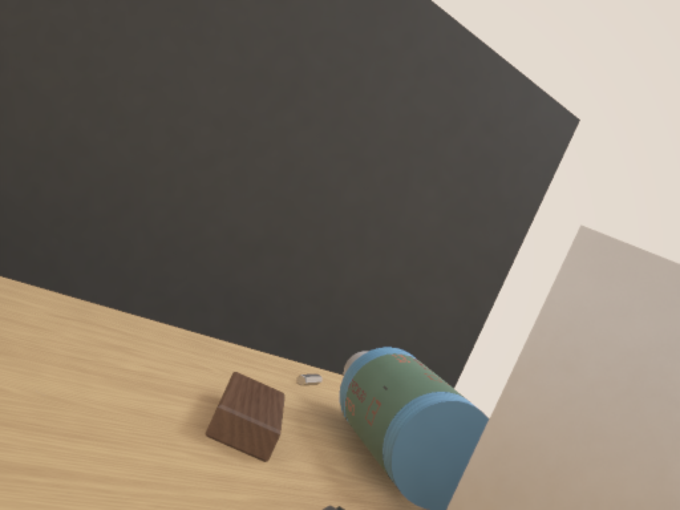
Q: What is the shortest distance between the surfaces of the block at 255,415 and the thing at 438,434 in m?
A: 0.046m
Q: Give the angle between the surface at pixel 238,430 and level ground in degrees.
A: 90°
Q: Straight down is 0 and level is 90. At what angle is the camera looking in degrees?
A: 88°
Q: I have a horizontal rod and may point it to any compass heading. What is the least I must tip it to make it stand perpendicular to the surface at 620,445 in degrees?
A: 0°
